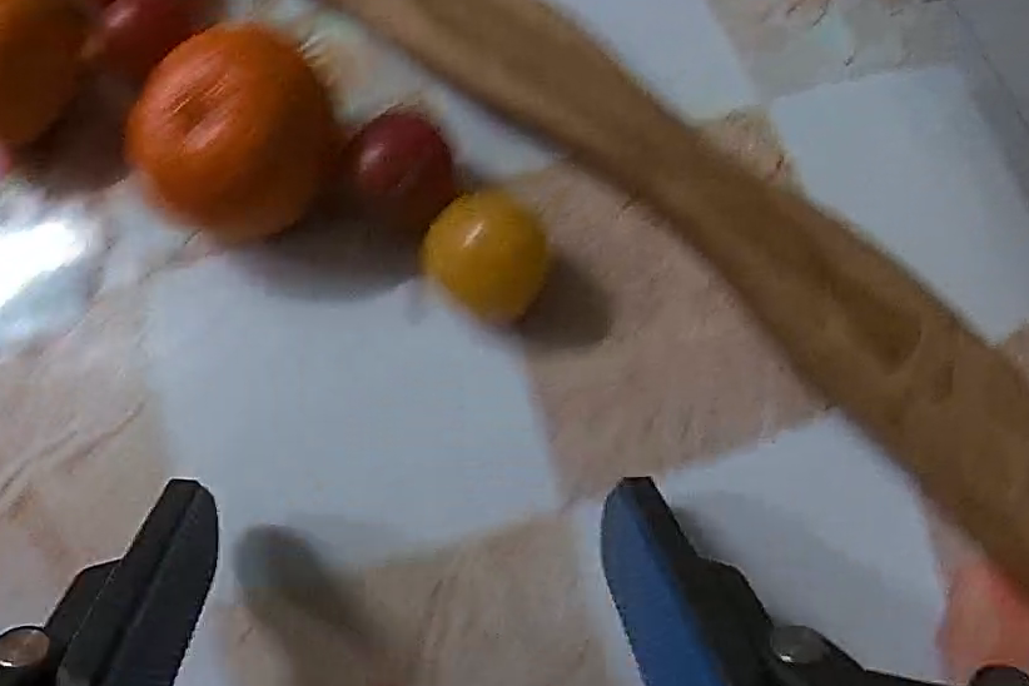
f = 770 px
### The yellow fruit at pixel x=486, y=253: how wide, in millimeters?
approximately 22 mm

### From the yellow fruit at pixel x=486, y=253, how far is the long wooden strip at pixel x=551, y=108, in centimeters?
approximately 3.4 cm

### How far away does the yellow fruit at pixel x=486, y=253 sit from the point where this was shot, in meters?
approximately 0.126 m

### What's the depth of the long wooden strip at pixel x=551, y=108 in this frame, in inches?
approximately 5.5 in

